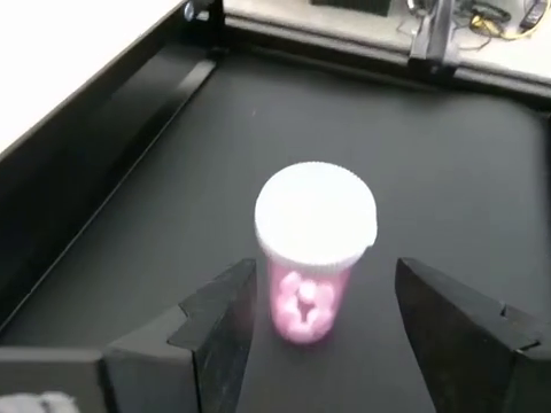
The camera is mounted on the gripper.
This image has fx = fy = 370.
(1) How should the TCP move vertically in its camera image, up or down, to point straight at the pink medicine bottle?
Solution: up
